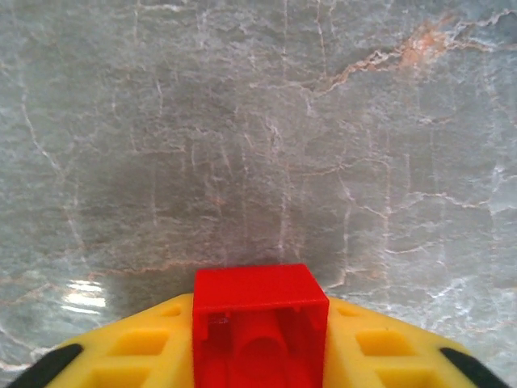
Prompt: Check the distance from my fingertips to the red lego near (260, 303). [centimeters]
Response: 2.3

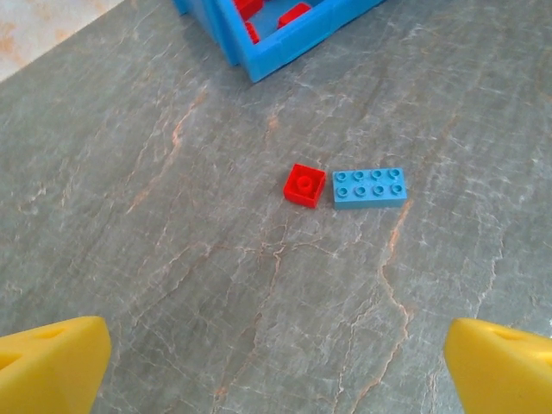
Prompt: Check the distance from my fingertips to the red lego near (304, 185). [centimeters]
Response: 24.4

